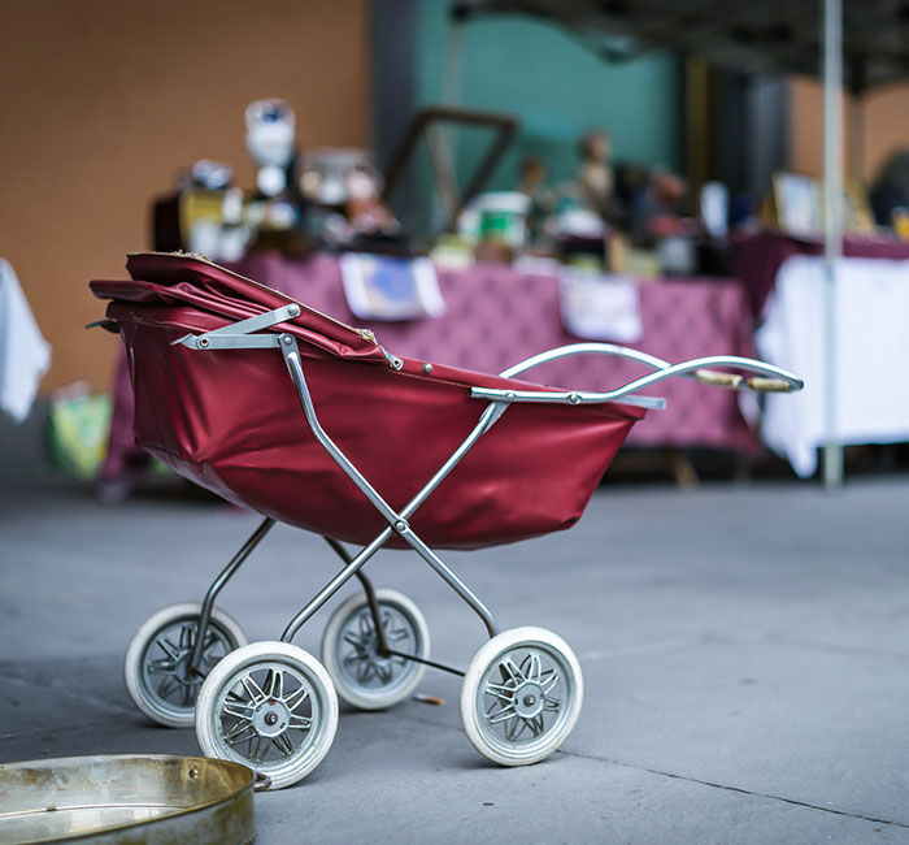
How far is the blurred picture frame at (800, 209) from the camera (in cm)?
668.8
